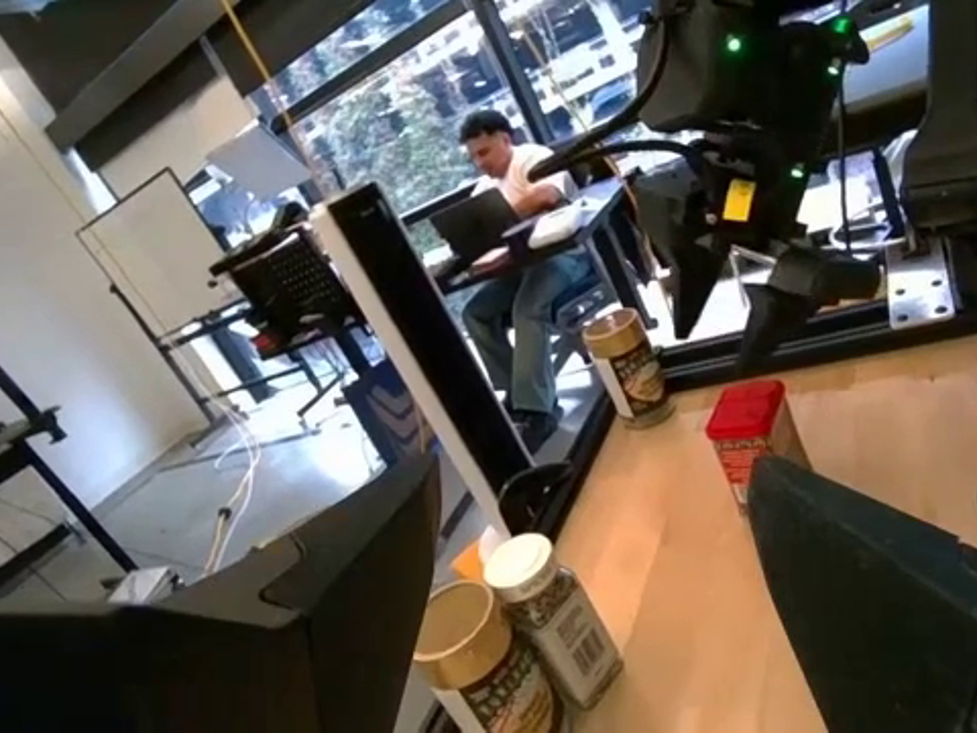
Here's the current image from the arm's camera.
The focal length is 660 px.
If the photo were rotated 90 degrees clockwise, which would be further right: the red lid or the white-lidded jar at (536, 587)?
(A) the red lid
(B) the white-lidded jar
A
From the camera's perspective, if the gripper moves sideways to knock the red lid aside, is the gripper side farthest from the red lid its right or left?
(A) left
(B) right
A
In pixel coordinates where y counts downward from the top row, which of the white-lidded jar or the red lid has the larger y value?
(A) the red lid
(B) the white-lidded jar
B
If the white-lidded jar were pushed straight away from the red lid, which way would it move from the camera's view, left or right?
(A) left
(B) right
A
